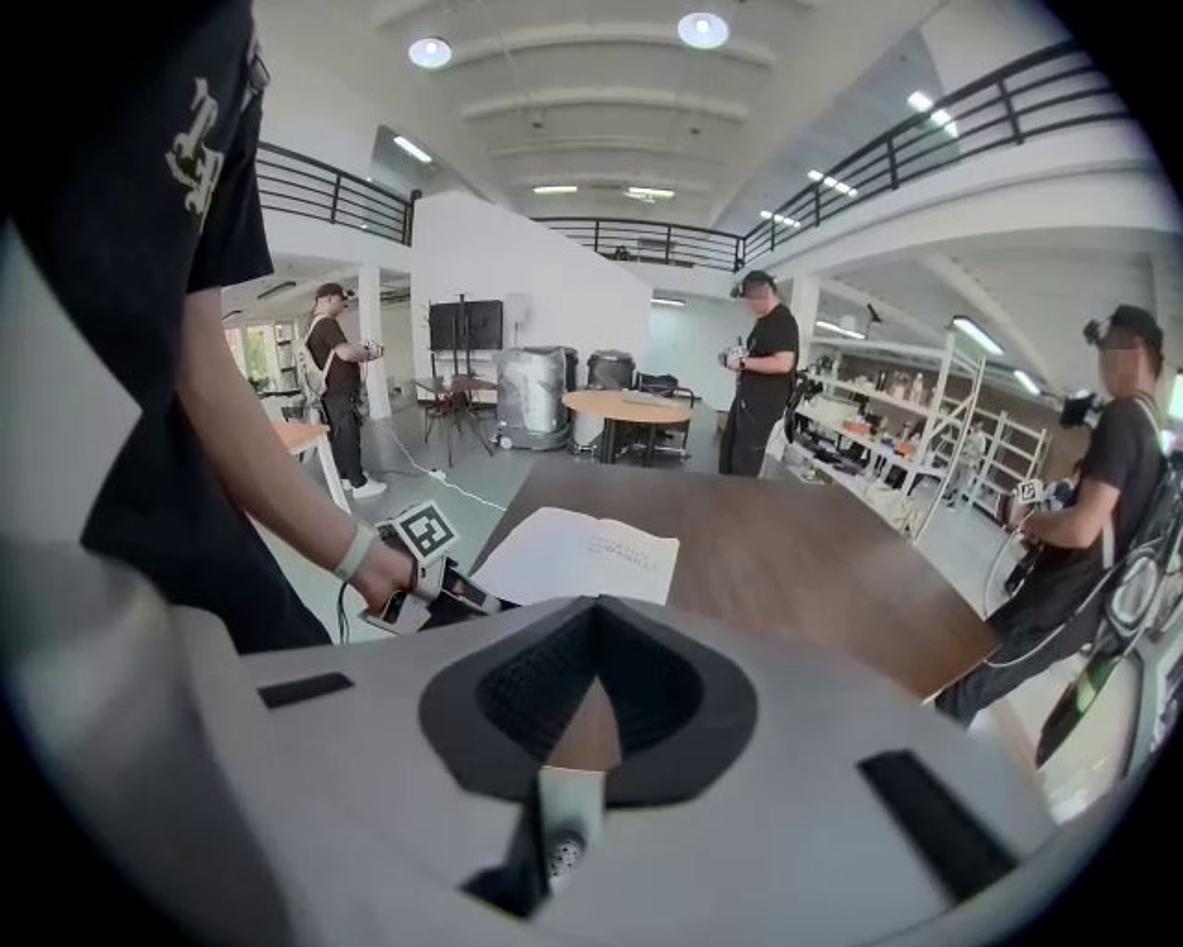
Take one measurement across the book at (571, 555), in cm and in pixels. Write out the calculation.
True size ≈ 36.4 cm
Edges: (488, 555), (677, 555)
Apparent size = 677 − 488 = 189 px
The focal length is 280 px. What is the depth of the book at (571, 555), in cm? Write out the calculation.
Distance from the camera = focal length × true size ÷ apparent size = 280 × 36.4 ÷ 189 = 53.9 cm
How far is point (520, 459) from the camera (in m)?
2.758
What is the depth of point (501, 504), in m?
2.026
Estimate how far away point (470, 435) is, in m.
3.274
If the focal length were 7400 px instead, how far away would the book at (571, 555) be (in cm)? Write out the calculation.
Distance from the camera = focal length × true size ÷ apparent size = 7400 × 36.4 ÷ 189 = 1425.2 cm
